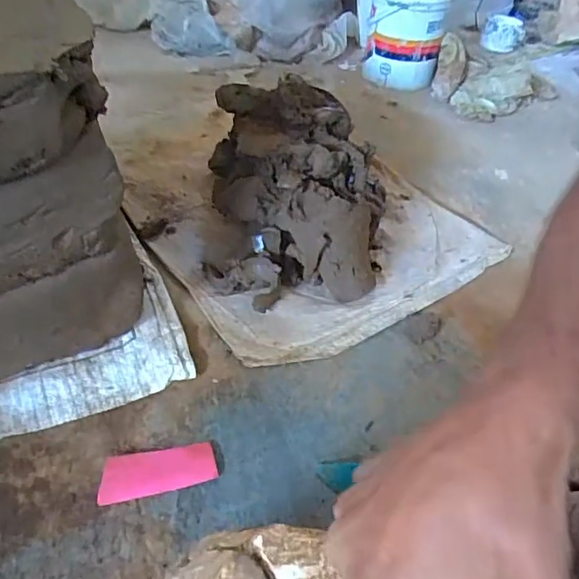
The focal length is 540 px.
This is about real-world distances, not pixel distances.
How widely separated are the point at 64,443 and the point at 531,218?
770mm

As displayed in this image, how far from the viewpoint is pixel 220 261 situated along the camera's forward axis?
743 mm

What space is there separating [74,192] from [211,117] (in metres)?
0.659

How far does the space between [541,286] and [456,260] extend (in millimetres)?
538

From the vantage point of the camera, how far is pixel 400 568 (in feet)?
0.676

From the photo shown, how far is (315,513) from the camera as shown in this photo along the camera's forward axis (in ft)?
1.683

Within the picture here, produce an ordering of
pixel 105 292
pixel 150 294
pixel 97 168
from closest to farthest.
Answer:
pixel 97 168
pixel 105 292
pixel 150 294

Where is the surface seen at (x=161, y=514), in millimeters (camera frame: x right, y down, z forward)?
(-119, 210, 503)

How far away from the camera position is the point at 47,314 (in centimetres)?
55.2

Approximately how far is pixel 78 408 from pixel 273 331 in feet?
0.780

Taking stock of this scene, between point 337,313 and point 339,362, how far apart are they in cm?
8.0

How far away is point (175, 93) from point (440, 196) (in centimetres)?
60.6

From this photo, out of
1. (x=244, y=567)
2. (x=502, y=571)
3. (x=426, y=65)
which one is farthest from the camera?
(x=426, y=65)

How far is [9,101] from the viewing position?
0.400 meters

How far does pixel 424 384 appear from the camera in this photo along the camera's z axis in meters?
0.627

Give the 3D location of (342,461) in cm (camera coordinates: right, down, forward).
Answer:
(5.4, 17.5, 55.1)

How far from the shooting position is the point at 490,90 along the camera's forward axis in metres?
1.153

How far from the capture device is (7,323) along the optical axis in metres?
0.530

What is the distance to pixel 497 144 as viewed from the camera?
1069mm

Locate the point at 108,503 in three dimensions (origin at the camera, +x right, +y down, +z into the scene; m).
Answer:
(-0.168, 0.199, 0.504)

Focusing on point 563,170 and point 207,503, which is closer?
point 207,503

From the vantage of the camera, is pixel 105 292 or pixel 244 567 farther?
pixel 105 292
